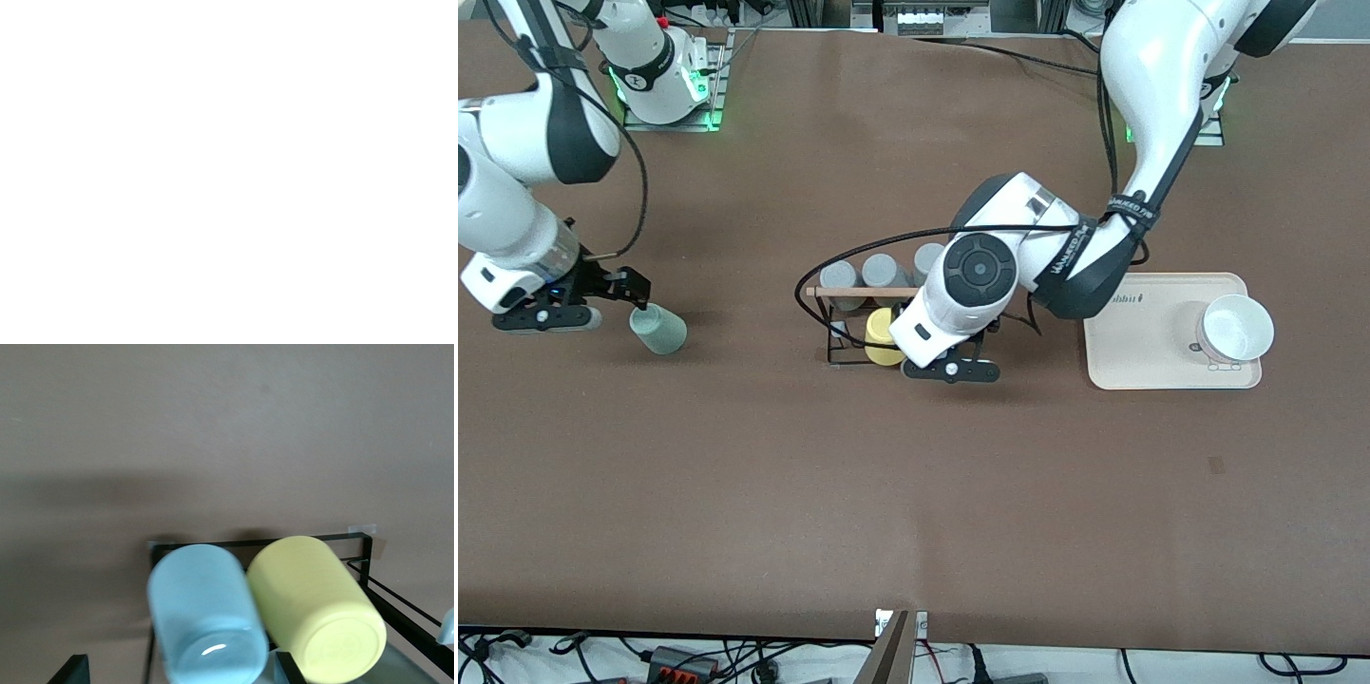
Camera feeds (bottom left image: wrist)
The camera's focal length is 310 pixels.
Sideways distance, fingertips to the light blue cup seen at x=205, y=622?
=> right: 0.4 in
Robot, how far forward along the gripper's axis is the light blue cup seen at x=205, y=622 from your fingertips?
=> around 0.5 in
